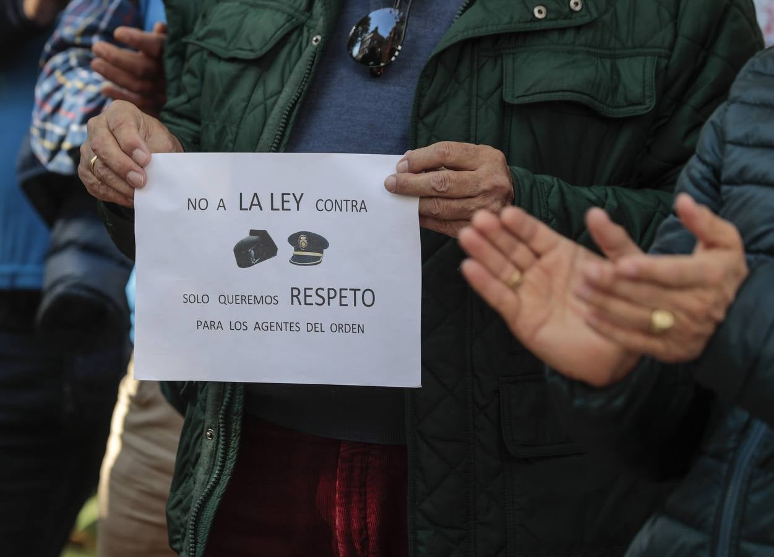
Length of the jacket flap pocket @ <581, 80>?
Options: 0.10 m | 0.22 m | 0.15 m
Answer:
0.15 m
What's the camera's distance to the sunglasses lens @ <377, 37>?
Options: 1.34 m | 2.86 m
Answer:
1.34 m
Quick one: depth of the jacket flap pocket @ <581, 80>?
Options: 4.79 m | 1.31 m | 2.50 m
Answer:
1.31 m
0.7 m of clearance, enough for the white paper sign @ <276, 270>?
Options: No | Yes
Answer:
Yes
